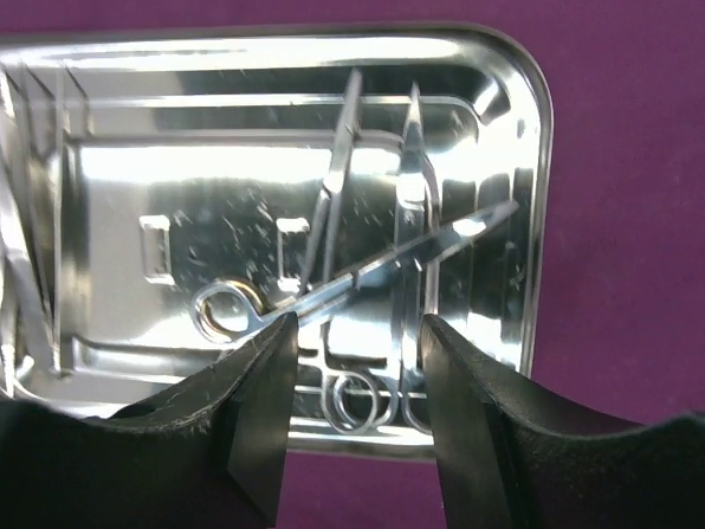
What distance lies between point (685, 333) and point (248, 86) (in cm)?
18.9

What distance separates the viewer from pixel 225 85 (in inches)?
6.95

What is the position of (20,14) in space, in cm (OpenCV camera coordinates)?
(-12.9, -9.7, 18.3)

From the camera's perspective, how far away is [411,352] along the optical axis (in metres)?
0.187

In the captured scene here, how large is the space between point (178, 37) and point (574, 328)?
0.187m

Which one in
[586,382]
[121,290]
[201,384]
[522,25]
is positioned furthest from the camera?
[121,290]

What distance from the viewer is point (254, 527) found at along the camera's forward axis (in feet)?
0.301

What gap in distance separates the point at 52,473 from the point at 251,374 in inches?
2.19

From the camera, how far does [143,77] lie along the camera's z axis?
0.593 ft

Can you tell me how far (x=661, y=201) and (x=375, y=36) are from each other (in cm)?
11.8

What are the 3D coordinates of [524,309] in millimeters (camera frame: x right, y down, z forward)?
(66, 17, 176)

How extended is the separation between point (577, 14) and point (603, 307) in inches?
4.11

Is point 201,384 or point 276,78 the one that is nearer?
point 201,384

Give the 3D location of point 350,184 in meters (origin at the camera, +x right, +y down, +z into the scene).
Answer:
(-0.001, -0.031, 0.178)

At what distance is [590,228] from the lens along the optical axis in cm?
16.9

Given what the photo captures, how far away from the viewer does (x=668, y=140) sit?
0.159 meters

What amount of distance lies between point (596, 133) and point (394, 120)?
7.2cm

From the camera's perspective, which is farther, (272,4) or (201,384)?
(272,4)

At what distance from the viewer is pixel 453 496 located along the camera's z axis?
0.099m

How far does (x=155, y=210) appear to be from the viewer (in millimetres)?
192

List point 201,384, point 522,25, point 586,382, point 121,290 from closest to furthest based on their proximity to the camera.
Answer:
point 201,384
point 522,25
point 586,382
point 121,290

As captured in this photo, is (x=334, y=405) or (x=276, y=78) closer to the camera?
(x=276, y=78)

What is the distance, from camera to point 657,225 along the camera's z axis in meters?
0.165
